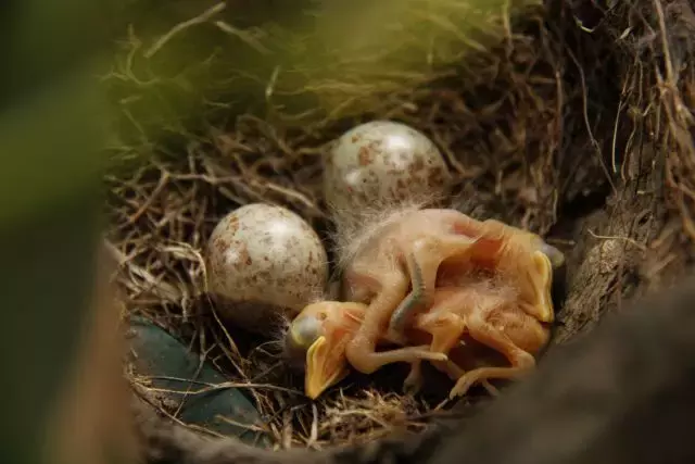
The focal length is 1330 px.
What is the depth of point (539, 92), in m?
0.254
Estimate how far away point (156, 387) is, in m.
0.222
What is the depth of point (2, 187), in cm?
13.2
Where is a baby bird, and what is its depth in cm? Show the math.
Location: (428, 327)
Edge pixels: (287, 342), (547, 329)
Size in pixels = sqrt((547 - 287)**2 + (342 - 329)**2) = 260 px
Physical size ~ 4.2 cm
Depth = focal length * physical size / size in pixels = 1330 * 4.2 / 260 = 21.5 cm
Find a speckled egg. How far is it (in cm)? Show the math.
Location: (264, 265)
Edge pixels: (238, 324), (289, 211)
Size in pixels = sqrt((289 - 238)**2 + (324 - 211)**2) = 124 px
Physical size ~ 2.1 cm
Depth = focal length * physical size / size in pixels = 1330 * 2.1 / 124 = 22.5 cm
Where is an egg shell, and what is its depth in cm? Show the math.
Location: (383, 166)
Edge pixels: (324, 170), (445, 164)
Size in pixels = sqrt((445 - 324)**2 + (170 - 164)**2) = 121 px
Physical size ~ 2.1 cm
Depth = focal length * physical size / size in pixels = 1330 * 2.1 / 121 = 23.1 cm
